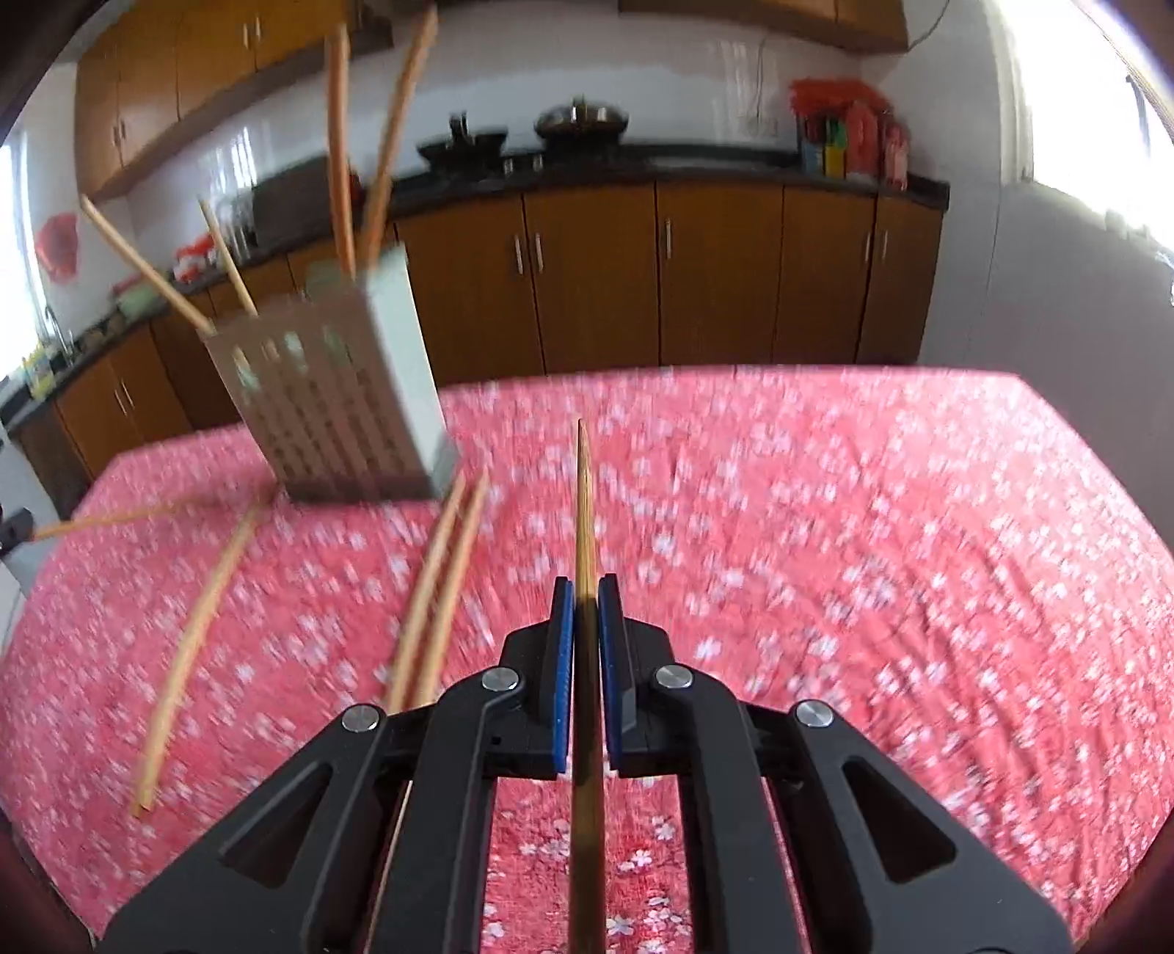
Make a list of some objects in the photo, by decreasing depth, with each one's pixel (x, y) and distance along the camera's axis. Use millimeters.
- brown wooden cabinet: [593, 256], 1193 mm
- brown wooden cabinet: [720, 244], 1186 mm
- brown wooden cabinet: [469, 263], 1166 mm
- brown wooden cabinet: [828, 235], 1162 mm
- brown wooden cabinet: [907, 233], 1129 mm
- brown wooden cabinet: [268, 281], 1068 mm

